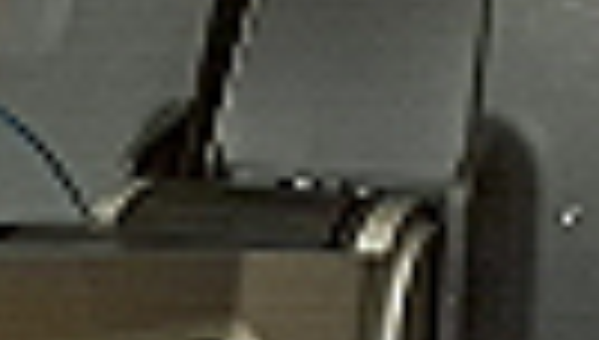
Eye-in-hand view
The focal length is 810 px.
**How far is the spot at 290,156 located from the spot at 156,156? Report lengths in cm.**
8.5 centimetres

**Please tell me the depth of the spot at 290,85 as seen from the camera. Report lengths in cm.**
53.8 centimetres

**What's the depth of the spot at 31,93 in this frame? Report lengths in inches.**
23.6 inches

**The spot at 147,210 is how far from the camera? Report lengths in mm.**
422 millimetres

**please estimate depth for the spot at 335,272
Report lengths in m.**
0.335 metres

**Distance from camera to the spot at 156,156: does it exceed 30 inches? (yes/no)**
no

